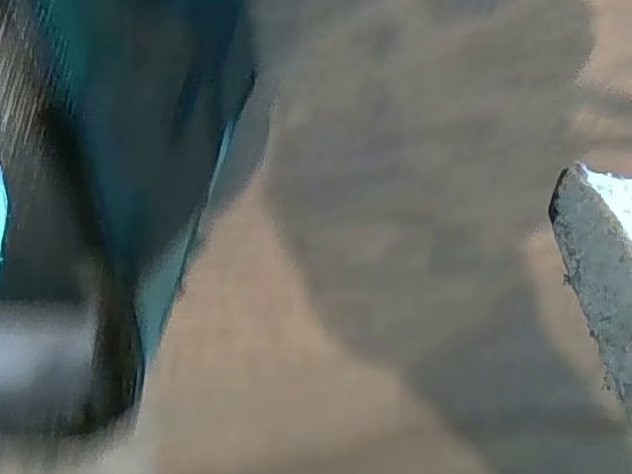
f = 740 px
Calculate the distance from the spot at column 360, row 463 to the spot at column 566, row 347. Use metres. 0.147m.
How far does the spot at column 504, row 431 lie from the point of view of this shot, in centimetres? 41.1cm.
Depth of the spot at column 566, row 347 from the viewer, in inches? 14.3in.
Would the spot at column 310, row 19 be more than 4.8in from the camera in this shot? Yes.
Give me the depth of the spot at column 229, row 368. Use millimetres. 394mm.
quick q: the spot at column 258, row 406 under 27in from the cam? Yes.
